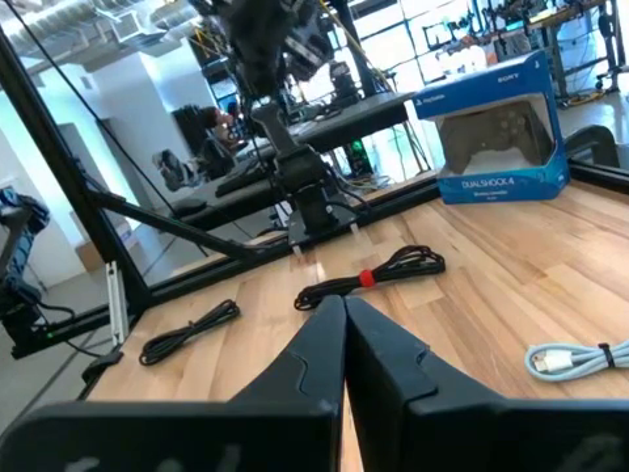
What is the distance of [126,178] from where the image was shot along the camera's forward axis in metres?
5.589

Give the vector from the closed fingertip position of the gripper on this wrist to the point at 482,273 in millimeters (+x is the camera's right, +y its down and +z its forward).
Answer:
(178, 22, 364)

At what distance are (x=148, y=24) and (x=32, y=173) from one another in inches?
85.11

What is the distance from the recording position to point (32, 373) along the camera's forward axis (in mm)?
2937

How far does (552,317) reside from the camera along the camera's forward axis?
0.368 meters

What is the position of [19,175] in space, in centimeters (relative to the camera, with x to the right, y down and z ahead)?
(-327.3, -67.5, 460.6)

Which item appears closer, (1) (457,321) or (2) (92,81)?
(1) (457,321)

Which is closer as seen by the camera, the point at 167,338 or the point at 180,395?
the point at 180,395

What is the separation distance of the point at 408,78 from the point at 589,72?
6.274ft

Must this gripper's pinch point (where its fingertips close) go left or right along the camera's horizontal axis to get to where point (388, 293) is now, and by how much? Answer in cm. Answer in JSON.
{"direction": "right", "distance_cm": 8.0}

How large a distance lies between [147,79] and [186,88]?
0.476 m

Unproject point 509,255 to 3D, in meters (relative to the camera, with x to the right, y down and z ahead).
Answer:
(0.222, 0.022, 0.489)

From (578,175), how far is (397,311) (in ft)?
1.160

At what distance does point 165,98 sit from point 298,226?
5.041 m

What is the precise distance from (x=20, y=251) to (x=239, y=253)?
42.0 cm

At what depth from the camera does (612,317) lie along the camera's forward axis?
343 mm

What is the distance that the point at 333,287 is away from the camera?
544 mm

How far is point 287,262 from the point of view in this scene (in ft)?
2.408

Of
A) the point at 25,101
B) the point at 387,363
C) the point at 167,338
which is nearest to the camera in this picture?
the point at 387,363

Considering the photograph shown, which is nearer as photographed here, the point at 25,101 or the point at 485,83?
the point at 485,83

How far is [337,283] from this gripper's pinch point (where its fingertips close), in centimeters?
43.9

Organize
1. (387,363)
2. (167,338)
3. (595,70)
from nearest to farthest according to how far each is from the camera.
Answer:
(387,363) → (167,338) → (595,70)

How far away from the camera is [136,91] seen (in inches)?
202.72

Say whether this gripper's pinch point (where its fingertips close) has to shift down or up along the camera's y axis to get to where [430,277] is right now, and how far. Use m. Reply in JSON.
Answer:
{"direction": "down", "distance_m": 0.030}

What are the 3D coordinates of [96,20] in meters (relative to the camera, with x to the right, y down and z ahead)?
(-2.449, -2.420, 4.699)

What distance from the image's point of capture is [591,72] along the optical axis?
4627 millimetres

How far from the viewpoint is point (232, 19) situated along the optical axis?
512 mm
